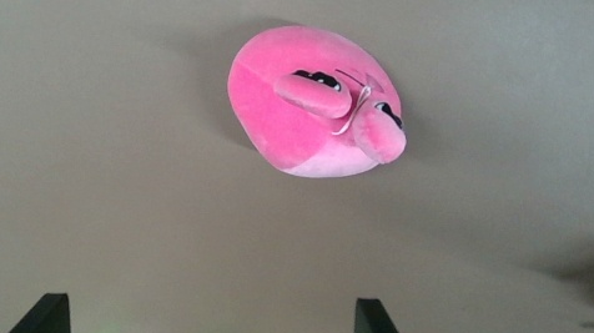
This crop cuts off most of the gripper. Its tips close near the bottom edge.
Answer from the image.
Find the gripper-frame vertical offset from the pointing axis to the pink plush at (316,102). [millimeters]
The gripper should go 76 mm up.

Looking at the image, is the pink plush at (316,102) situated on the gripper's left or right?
Confirmed: right.

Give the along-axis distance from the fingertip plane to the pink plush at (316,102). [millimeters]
228 mm more.

